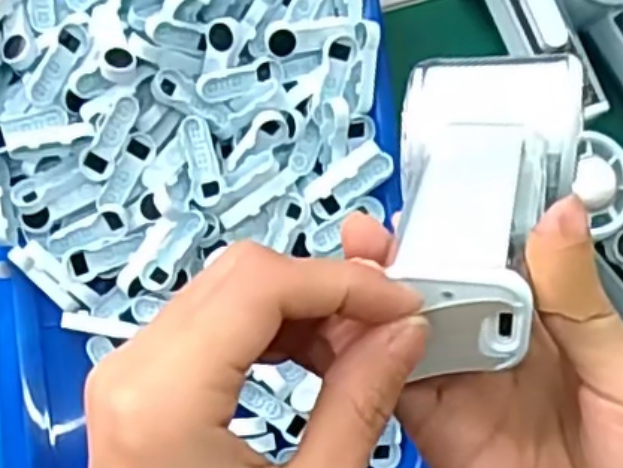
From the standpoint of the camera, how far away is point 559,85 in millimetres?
306

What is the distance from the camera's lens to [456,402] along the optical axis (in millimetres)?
247

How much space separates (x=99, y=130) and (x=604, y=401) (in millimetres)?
345

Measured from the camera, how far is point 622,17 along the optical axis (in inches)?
20.53

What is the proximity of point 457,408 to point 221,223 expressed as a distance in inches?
10.63

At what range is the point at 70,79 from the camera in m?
0.488

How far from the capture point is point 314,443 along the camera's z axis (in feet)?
0.629

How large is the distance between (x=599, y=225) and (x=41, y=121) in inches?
12.35

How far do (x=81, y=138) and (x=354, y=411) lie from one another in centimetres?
33.9

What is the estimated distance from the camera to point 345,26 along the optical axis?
50.8cm

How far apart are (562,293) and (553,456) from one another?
2.09 inches

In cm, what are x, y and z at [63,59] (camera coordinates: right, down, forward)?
(-14.1, -9.8, 49.1)

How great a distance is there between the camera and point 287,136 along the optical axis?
499 mm

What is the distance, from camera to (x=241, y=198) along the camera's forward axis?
1.616ft

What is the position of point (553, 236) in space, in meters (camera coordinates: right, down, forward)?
(0.059, 0.002, 0.218)

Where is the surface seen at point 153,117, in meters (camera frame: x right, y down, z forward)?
(-0.091, -0.065, 0.495)

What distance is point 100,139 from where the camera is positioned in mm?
486

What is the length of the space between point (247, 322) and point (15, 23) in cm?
37.6
